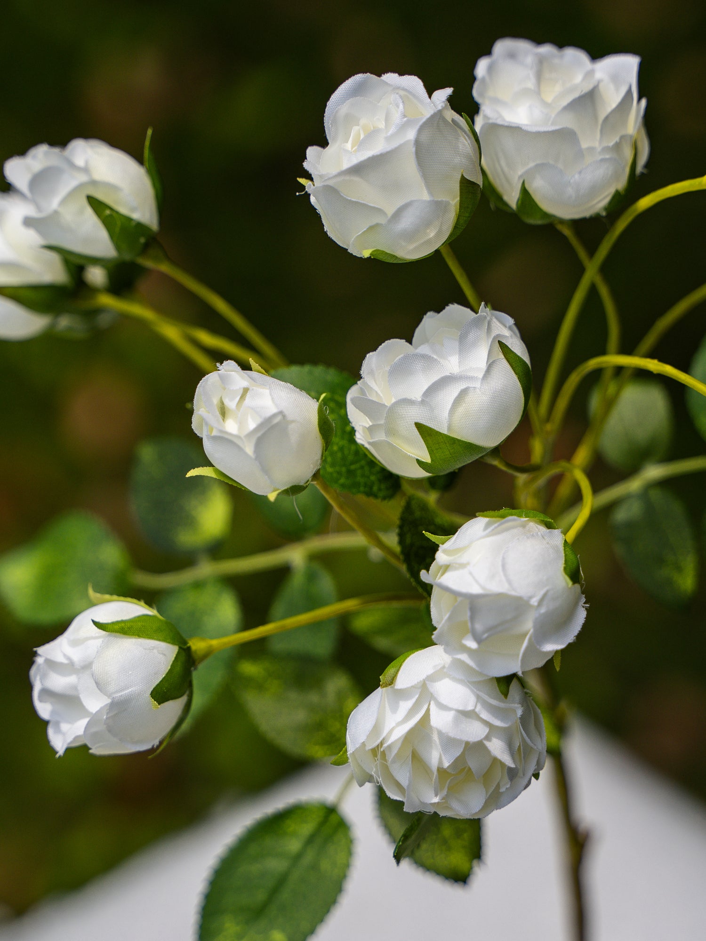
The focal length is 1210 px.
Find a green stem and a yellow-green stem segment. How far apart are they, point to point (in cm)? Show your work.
Green stem: at (250, 561), depth ≈ 31.0 cm
Yellow-green stem segment: at (298, 621), depth ≈ 23.7 cm
Difference across the image ≈ 1.7 cm
Depth difference = 31.0 − 23.7 = 7.3 cm
Distance = √(difference across the image² + depth difference²) = √(1.7² + 7.3²) = 7.5 cm
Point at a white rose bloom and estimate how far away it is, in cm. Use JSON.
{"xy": [446, 738], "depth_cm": 20.5}
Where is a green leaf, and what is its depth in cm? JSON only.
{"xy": [205, 622], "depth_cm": 29.5}
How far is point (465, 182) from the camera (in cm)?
21.8
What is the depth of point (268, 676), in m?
0.272
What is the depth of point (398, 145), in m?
0.210
